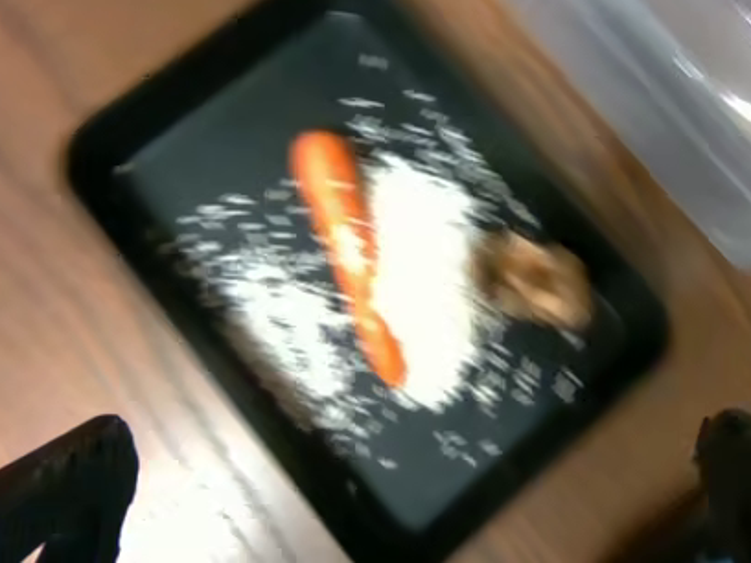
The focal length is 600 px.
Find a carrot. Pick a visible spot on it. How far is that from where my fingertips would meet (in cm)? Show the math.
Where the fingertips would meet: pixel (412, 444), depth: about 9.5 cm
Carrot: pixel (323, 159), depth: about 30.5 cm
Forward = object depth - fingertip depth = 30.5 - 9.5 = 21.0 cm
Right of the fingertips: about -4.8 cm
Down from the fingertips: about -7.1 cm
Straight-line distance = sqrt(forward^2 + right^2 + down^2) = sqrt(21.0^2 + (-4.8)^2 + (-7.1)^2) = 22.7 cm
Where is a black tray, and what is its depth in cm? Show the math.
Location: (326, 50)
Opposite edges: (201, 43), (536, 469)
Span in pixels = sqrt((536 - 201)^2 + (469 - 43)^2) = 542 px
Physical span: about 28.0 cm
Distance from the camera = focal length * physical span / span in pixels = 600 * 28.0 / 542 = 31.0 cm
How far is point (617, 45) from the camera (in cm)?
35.0
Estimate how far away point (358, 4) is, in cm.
33.5
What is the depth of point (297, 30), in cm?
33.9
